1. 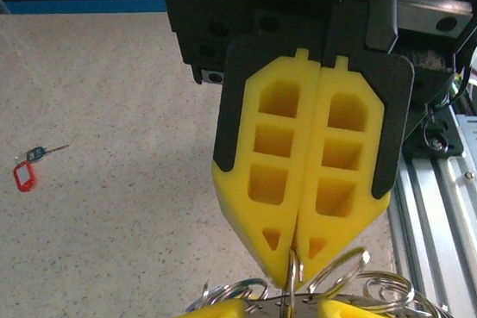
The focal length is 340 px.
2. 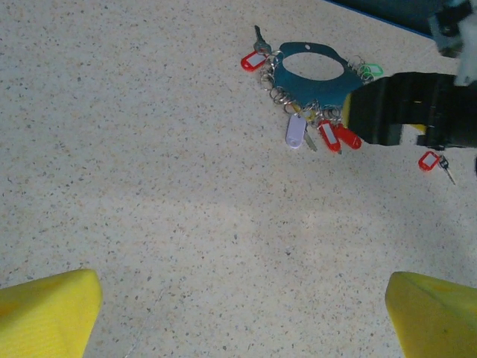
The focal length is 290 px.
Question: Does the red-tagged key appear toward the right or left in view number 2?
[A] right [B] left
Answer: [A]

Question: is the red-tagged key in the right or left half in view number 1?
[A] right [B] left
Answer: [B]

